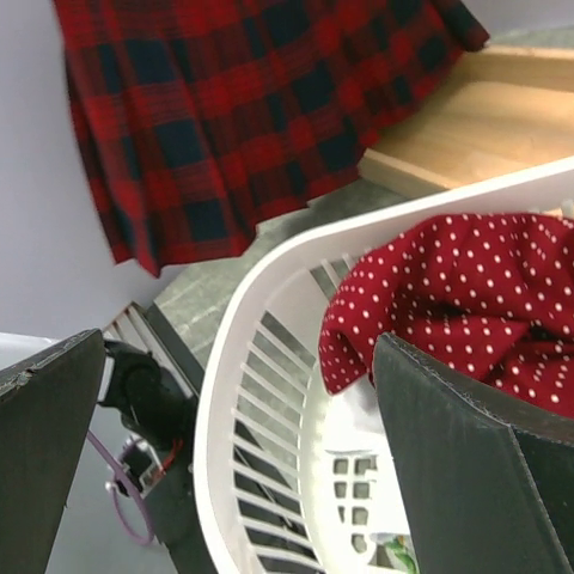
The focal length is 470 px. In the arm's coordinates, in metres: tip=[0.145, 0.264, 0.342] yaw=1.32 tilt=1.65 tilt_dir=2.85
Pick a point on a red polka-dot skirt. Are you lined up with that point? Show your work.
Red polka-dot skirt: pixel (512, 298)
Spot straight below the gripper: (486, 573)
Error right in the picture ≈ 0.089 m
Error up in the picture ≈ 0.120 m
Picture right, in the arm's axes = (cos(yaw), sin(yaw)) = (cos(1.32), sin(1.32)) = (0.248, 0.969)
Picture up, in the arm's axes = (-sin(yaw), cos(yaw)) = (-0.969, 0.248)
Move = error right × picture right + error up × picture up = 0.089 × (0.248, 0.969) + 0.120 × (-0.969, 0.248) = (-0.094, 0.116) m
Goal = tip + move = (0.145, 0.264) + (-0.094, 0.116) = (0.051, 0.380) m
Length of the move = √((-0.094)² + 0.116²) = 0.149 m
Lined up (within 0.02 m)? 0.149 ≥ 0.02, so no
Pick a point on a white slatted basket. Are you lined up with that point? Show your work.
White slatted basket: pixel (281, 502)
Spot straight below the gripper: (486, 573)
Error right in the picture ≈ -0.145 m
Error up in the picture ≈ 0.064 m
Picture right, in the arm's axes = (cos(yaw), sin(yaw)) = (cos(1.32), sin(1.32)) = (0.248, 0.969)
Picture up, in the arm's axes = (-sin(yaw), cos(yaw)) = (-0.969, 0.248)
Move = error right × picture right + error up × picture up = -0.145 × (0.248, 0.969) + 0.064 × (-0.969, 0.248) = (-0.098, -0.125) m
Goal = tip + move = (0.145, 0.264) + (-0.098, -0.125) = (0.047, 0.139) m
Length of the move = √((-0.098)² + (-0.125)²) = 0.159 m
Lined up (within 0.02 m)? 0.159 ≥ 0.02, so no
